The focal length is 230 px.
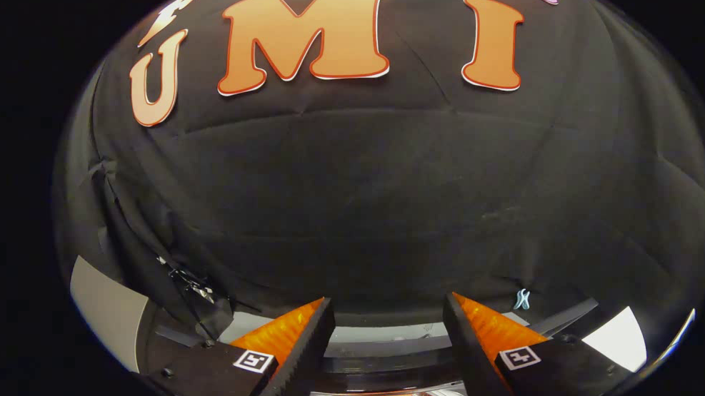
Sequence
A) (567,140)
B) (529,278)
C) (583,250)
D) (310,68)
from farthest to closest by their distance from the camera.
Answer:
1. (529,278)
2. (583,250)
3. (567,140)
4. (310,68)

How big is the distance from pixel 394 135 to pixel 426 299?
722mm

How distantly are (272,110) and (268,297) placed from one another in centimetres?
77.5

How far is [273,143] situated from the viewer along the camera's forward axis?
0.467 meters

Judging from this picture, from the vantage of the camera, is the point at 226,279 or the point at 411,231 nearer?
the point at 411,231

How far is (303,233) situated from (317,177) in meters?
0.194

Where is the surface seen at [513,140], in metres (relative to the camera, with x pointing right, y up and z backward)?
(0.383, 0.172, -0.455)

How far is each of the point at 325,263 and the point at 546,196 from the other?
0.728 m

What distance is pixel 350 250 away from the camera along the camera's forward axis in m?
0.641

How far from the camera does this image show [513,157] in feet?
1.577

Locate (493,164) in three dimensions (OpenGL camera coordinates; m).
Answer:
(0.340, 0.101, -0.492)

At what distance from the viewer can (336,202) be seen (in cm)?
55.2

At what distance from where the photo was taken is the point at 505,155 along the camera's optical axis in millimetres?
478

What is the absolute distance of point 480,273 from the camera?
732 millimetres

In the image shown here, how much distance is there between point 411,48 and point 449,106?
162mm

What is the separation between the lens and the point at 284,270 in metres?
0.705

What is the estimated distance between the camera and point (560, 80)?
34.5 centimetres

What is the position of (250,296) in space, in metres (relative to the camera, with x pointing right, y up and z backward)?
(-0.443, -0.451, -0.828)

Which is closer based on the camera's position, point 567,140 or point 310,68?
point 310,68

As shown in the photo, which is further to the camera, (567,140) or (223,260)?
(223,260)

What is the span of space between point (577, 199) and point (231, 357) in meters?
0.958

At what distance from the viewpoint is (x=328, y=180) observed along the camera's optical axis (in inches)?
20.40

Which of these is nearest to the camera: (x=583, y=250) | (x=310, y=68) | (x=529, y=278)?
(x=310, y=68)
